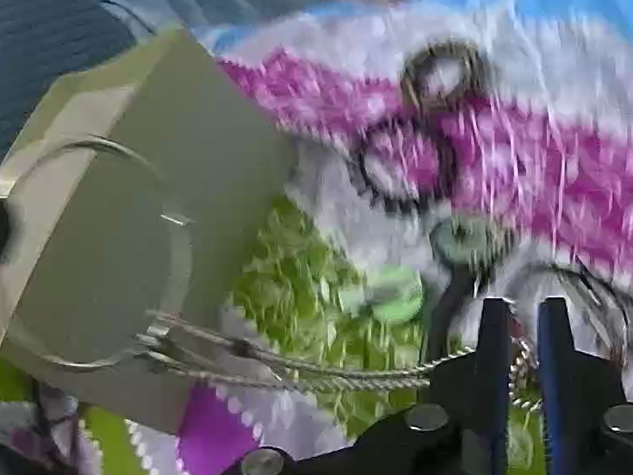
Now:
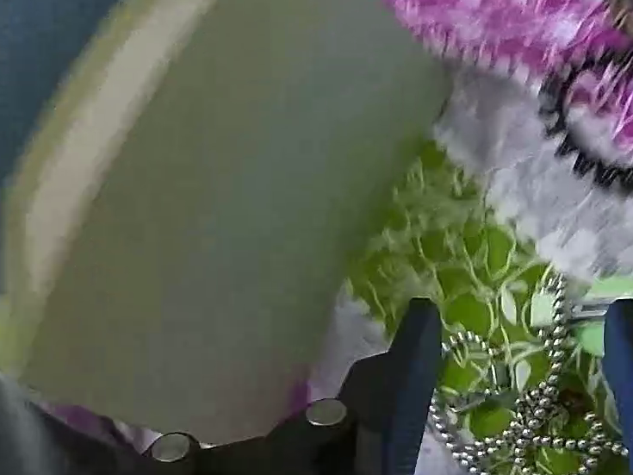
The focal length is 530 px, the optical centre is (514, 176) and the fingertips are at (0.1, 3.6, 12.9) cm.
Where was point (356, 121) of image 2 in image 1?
[229, 182]
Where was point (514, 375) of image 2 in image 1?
[326, 339]
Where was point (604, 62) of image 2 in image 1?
[394, 127]
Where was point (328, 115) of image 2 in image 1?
[210, 178]
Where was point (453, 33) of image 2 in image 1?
[296, 114]
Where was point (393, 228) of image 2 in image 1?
[259, 257]
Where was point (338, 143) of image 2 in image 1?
[218, 198]
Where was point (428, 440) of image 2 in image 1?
[277, 393]
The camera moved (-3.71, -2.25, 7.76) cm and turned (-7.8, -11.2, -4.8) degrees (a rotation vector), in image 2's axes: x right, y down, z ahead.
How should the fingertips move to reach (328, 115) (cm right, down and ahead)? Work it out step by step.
Match in image 1: (210, 178)
Lens distortion: too large to triangulate
Depth ≈ 17.4 cm
Right of the camera ≈ -6.4 cm
Down from the camera ≈ -2.1 cm
From the fingertips = (right, down, depth) - fingertips = (-6.4, -2.1, 17.4) - (0.1, 3.6, 12.9) = (-6.5, -5.7, 4.5) cm
Between the fingers? no
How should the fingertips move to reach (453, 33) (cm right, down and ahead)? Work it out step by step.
Match in image 1: (296, 114)
Lens distortion: too large to triangulate
Depth ≈ 20.7 cm
Right of the camera ≈ -2.5 cm
Down from the camera ≈ -5.8 cm
From the fingertips = (right, down, depth) - fingertips = (-2.5, -5.8, 20.7) - (0.1, 3.6, 12.9) = (-2.6, -9.4, 7.8) cm
Between the fingers? no
